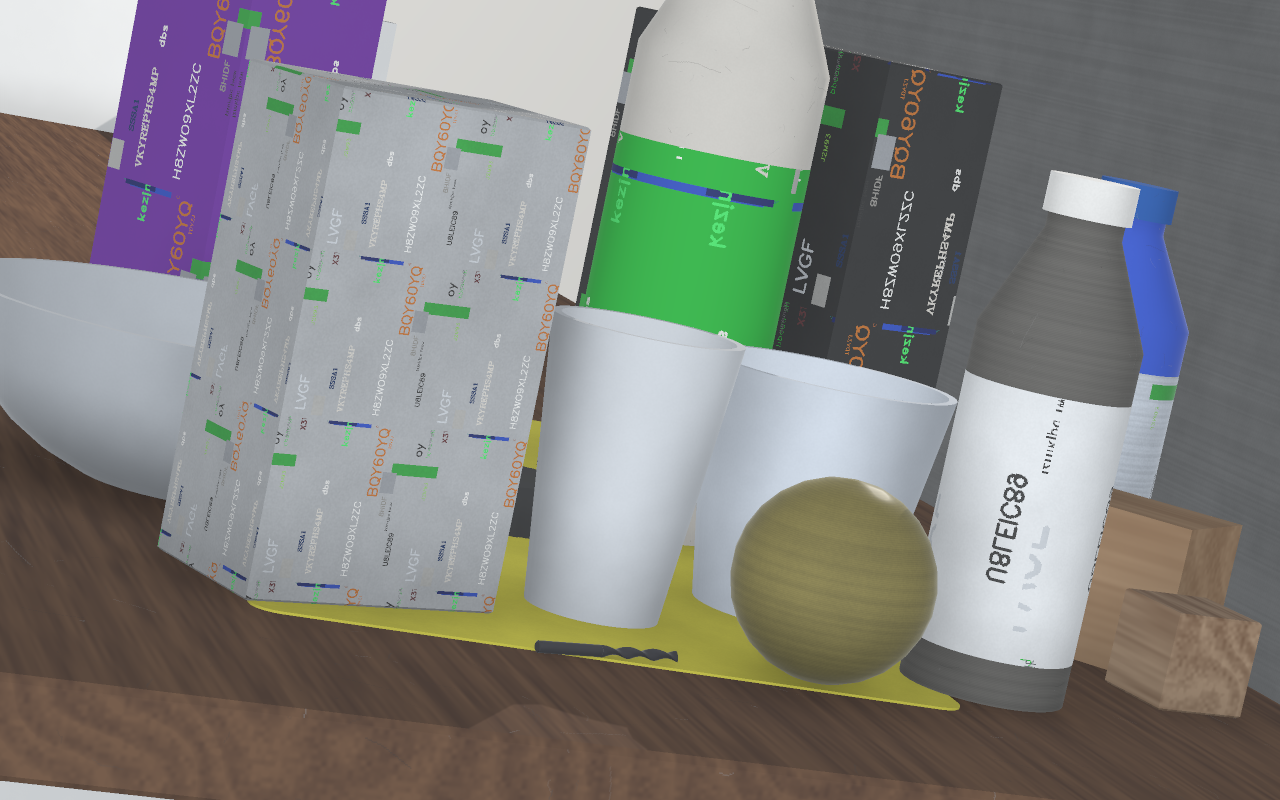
**How far away from the viewer does the ball at column 833, row 580 sit, in millimetres?**
967 millimetres

**How far away from the viewer does the box at column 370, row 342 sit, in millimetres?**
953 millimetres

**How far away from the viewer does point column 125, row 652 sit, in millimetres?**
859 millimetres

**How far away from the viewer does point column 285, row 477 sit, in millimetres?**
947 millimetres

**How far away from the viewer does the cup at column 621, row 460 sit, in millimetres?**
1008 millimetres

